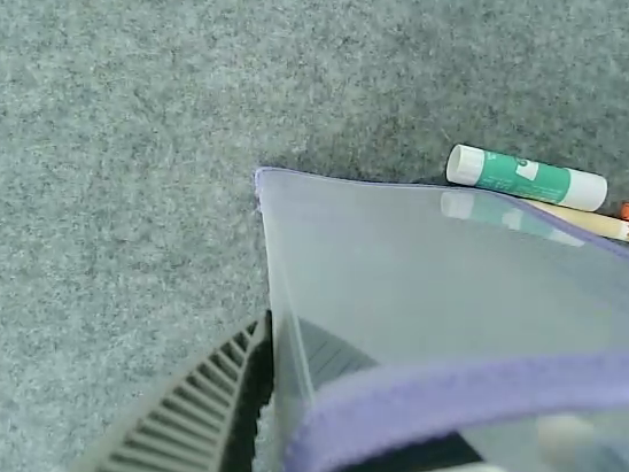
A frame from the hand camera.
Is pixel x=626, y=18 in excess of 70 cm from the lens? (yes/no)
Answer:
No.
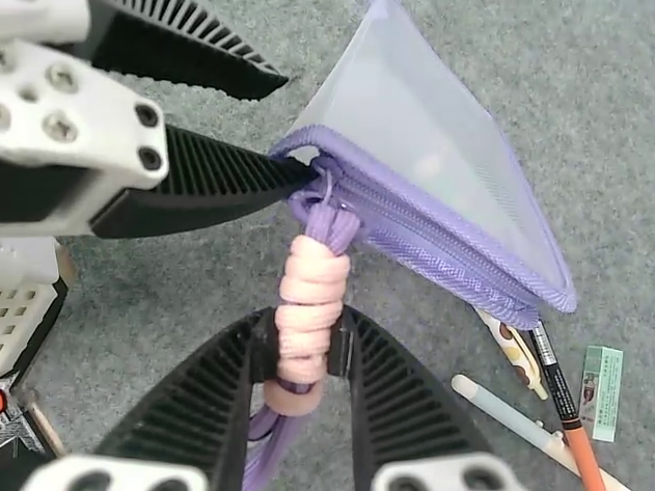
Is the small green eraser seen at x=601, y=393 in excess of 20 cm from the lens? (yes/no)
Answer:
Yes.
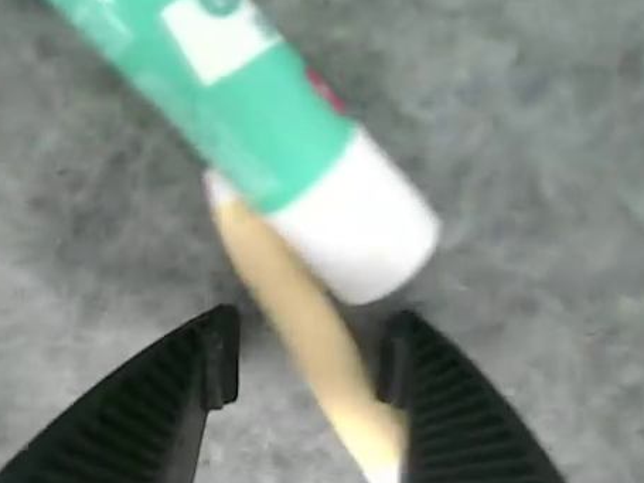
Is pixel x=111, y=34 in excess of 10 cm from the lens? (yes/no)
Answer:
No.
